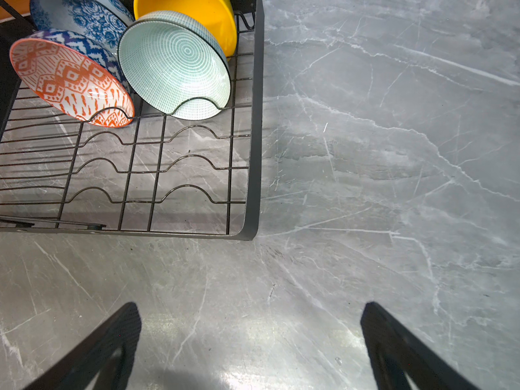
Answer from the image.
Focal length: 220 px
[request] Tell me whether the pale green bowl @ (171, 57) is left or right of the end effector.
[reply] left
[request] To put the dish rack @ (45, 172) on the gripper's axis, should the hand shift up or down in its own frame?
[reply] down
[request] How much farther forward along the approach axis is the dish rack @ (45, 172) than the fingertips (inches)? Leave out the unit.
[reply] 9.5
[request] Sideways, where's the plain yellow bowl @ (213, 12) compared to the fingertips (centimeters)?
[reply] left 4.1
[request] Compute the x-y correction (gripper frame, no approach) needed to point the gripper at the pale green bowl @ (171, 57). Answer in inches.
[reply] left 3.5, up 3.9
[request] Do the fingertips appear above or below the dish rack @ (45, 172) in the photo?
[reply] Below
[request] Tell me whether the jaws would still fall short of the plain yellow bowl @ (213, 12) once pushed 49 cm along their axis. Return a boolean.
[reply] False
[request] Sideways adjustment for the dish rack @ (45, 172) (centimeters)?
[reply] left 30.5
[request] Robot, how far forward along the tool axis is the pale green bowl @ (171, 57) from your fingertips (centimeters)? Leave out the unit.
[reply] 22.3
